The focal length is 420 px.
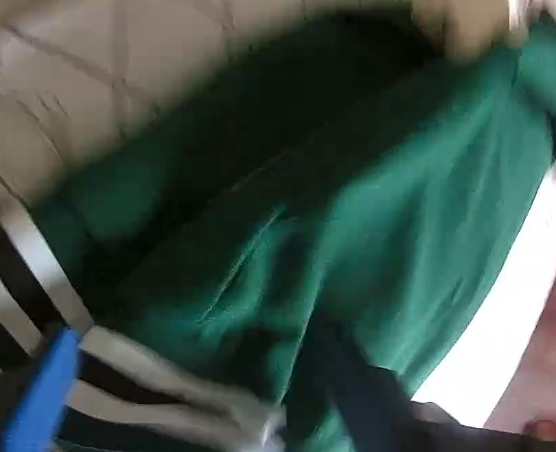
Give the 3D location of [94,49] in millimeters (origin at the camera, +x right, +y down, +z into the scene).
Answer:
(-55, -55, 112)

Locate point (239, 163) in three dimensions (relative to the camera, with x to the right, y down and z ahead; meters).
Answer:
(-0.013, -0.022, 0.146)

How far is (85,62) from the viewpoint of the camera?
111 mm

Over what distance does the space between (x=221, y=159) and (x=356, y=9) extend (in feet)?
0.365

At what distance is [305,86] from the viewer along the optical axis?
16.4 cm

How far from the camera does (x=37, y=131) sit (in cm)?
10.6

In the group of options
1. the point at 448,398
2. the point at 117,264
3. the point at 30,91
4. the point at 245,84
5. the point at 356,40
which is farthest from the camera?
the point at 448,398

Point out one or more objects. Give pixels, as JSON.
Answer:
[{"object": "large green garment", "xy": [328, 194]}]

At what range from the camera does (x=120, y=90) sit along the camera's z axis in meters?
0.121

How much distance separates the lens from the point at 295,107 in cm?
16.0

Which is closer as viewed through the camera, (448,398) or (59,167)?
(59,167)

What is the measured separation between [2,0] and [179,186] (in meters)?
0.083

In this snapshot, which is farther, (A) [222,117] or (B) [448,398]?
(B) [448,398]

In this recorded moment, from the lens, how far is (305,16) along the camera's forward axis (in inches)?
6.62

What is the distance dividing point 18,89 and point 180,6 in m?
0.063

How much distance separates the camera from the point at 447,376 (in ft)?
1.211

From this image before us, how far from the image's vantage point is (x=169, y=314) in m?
0.109

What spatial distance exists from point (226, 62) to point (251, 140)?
0.031 meters
